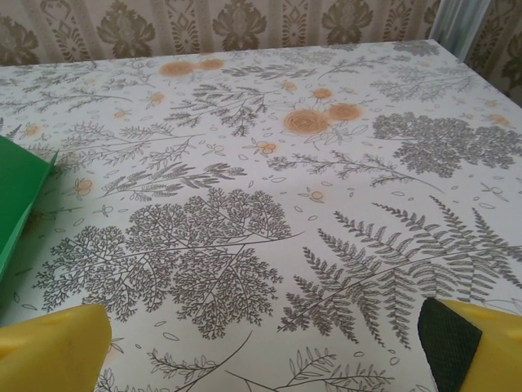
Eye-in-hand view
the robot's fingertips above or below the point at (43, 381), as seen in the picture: above
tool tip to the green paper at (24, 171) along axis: 5.4 inches
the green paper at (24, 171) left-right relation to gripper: left
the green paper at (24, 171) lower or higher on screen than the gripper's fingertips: higher
